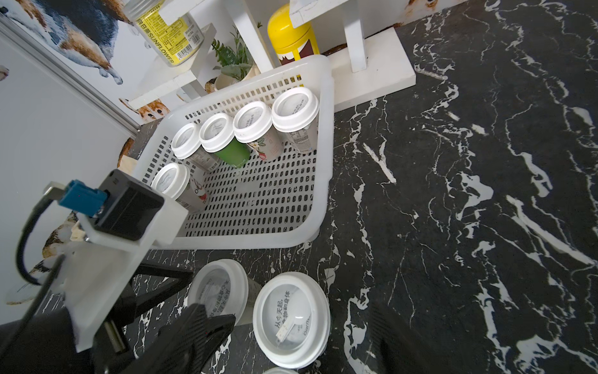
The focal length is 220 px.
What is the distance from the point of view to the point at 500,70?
315mm

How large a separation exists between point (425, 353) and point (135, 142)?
0.894m

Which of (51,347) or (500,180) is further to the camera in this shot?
(500,180)

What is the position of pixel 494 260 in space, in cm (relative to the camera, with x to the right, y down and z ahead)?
(18.7, 6.6, 21.7)

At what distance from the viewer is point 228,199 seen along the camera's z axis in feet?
1.277

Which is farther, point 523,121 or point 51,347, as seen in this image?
point 523,121

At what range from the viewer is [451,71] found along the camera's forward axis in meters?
0.345

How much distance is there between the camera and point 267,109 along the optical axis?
0.336 metres

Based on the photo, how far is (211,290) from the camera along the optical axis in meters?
0.251

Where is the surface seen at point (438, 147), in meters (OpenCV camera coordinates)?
(0.182, -0.049, 0.295)

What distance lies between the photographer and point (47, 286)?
143 mm

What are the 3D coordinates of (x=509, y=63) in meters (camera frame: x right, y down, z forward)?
(0.288, -0.158, 0.316)

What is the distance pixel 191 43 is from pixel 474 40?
0.450 meters

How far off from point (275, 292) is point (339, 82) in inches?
13.98

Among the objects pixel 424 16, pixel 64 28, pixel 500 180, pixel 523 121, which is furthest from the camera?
pixel 64 28

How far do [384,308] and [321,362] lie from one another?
0.187 metres

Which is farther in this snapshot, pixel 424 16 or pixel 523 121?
pixel 424 16

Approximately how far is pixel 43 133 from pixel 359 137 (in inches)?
32.82

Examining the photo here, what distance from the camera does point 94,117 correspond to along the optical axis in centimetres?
67.7

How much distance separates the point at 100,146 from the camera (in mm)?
684

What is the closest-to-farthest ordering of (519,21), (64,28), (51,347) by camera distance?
(51,347), (519,21), (64,28)

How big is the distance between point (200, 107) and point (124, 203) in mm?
328

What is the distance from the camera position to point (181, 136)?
1.394ft
